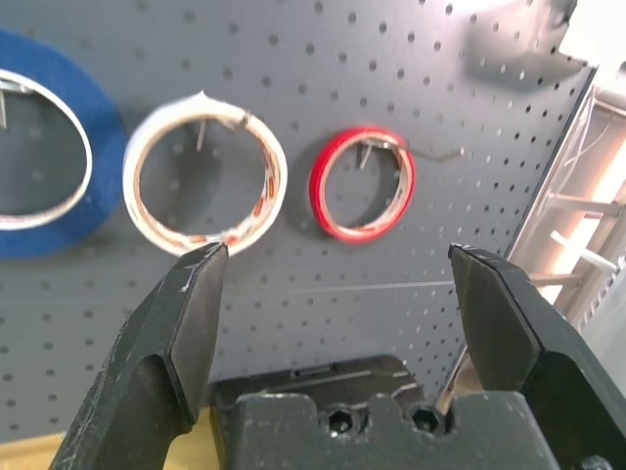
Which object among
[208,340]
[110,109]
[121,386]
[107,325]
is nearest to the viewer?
[121,386]

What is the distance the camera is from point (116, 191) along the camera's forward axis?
0.750 feet

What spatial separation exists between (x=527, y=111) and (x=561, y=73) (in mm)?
44

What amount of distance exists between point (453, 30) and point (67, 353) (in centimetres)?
36.4

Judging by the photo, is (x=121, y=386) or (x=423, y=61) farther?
(x=423, y=61)

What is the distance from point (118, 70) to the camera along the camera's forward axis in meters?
0.214

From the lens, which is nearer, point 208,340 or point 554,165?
point 208,340

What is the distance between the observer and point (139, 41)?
212 millimetres

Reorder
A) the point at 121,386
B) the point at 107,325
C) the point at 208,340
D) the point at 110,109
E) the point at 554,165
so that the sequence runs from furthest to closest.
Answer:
the point at 554,165, the point at 107,325, the point at 110,109, the point at 208,340, the point at 121,386

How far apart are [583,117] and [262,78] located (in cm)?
33.1

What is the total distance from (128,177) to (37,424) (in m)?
0.222

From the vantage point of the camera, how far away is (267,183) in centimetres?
24.2

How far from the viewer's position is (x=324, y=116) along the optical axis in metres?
0.274

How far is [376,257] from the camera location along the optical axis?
35.1 centimetres

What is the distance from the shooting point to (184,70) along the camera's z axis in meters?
0.226

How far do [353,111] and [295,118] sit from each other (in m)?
0.045

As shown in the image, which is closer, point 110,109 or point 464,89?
point 110,109

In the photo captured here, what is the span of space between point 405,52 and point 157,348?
0.270 metres

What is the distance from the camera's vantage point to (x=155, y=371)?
0.079 m

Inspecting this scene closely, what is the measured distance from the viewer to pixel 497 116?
0.338 m

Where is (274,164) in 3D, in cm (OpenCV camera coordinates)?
(-2.1, -4.1, 23.2)

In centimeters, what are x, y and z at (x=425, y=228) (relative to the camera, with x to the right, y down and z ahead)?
(10.9, -0.4, 36.2)

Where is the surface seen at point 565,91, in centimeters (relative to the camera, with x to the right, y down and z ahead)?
(24.0, -13.2, 36.0)
